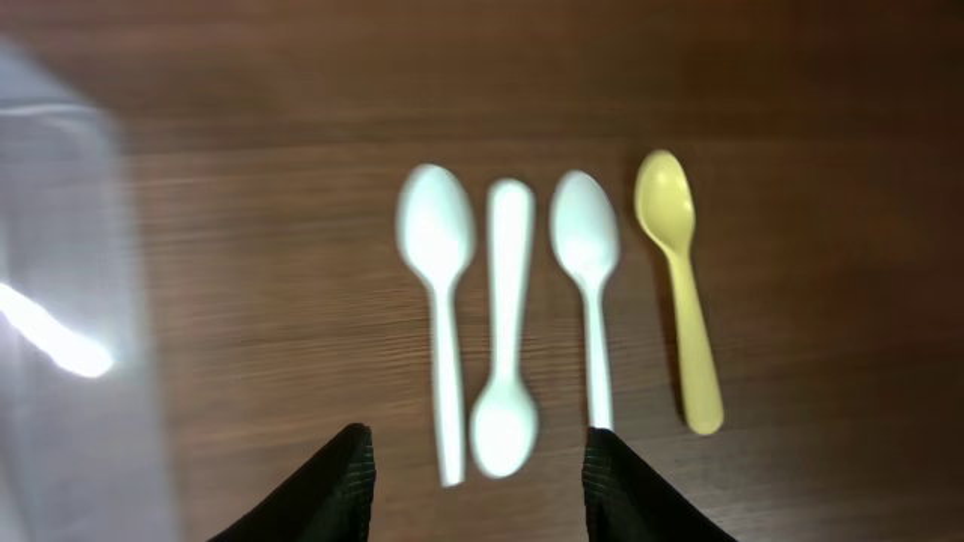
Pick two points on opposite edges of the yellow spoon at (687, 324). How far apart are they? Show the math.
True size ≈ 16.0 cm
Edges: (653, 153), (709, 432)
Size in pixels = sqrt((709 - 653)^2 + (432 - 153)^2) = 285 px
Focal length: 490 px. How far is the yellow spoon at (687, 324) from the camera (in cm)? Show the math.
Distance from the camera = focal length * true size / size in pixels = 490 * 16.0 / 285 = 27.5 cm
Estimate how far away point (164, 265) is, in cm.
24.2
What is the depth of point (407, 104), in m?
0.26
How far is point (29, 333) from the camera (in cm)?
23.1
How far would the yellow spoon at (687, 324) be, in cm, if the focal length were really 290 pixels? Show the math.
Distance from the camera = focal length * true size / size in pixels = 290 * 16.0 / 285 = 16.3 cm
